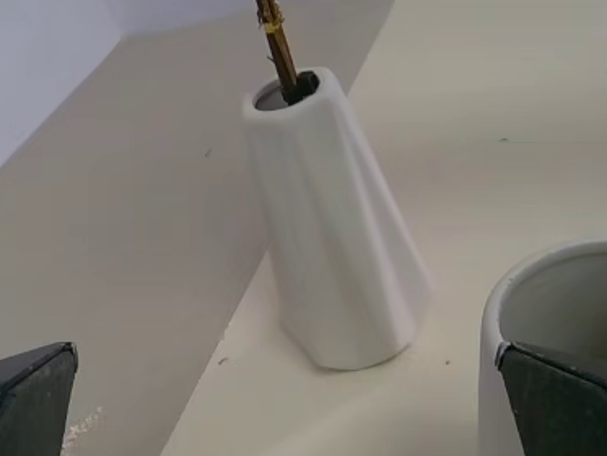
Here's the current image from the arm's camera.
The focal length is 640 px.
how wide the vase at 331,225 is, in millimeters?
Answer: 60 millimeters
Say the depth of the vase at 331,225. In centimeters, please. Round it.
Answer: 29 centimeters
